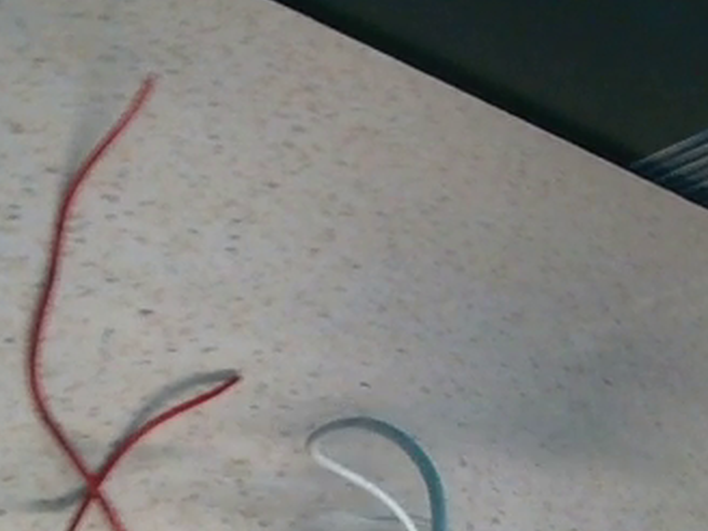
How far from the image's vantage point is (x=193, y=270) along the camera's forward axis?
353 mm

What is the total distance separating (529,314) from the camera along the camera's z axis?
485 millimetres

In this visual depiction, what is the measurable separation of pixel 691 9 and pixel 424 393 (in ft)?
0.817

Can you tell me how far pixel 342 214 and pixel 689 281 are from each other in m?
0.332

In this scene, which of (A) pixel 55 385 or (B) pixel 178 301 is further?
(B) pixel 178 301

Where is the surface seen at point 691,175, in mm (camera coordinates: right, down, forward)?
(257, -68, 630)

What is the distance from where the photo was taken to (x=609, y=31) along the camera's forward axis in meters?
0.464

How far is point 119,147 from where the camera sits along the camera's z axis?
0.348 metres

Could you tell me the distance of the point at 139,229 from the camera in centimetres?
34.3

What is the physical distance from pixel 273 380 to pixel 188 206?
81mm

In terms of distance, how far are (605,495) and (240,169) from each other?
28.8 cm

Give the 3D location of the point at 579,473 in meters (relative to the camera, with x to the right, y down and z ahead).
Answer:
(0.132, 0.122, 0.474)

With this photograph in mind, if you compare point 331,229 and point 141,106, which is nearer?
point 141,106

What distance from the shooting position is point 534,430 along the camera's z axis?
0.459 m

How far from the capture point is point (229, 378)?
34.7cm

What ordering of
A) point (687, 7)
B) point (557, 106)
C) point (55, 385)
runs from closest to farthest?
point (55, 385), point (687, 7), point (557, 106)

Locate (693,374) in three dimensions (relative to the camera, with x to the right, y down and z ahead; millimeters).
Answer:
(246, 78, 586)

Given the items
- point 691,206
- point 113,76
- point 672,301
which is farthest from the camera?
point 691,206

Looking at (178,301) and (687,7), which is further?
(687,7)

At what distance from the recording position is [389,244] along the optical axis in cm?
42.8

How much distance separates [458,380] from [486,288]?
61 millimetres

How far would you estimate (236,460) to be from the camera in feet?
1.114

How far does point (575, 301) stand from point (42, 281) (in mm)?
323
